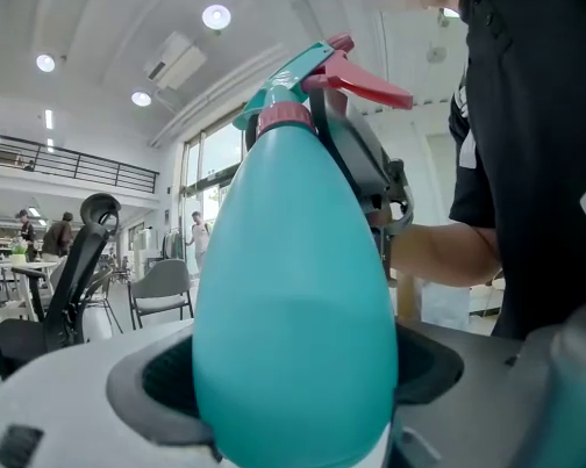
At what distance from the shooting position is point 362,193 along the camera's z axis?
0.387 feet

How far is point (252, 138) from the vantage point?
0.369 feet

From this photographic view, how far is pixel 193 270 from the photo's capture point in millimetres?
3859

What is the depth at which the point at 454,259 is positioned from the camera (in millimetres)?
207

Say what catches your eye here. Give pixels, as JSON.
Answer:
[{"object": "spray bottle", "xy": [292, 273]}]

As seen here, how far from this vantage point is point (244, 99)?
9.542 ft

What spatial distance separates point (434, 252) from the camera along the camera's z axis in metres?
0.224

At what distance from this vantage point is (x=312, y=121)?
8.8 centimetres

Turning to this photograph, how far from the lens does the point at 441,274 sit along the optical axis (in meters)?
0.223
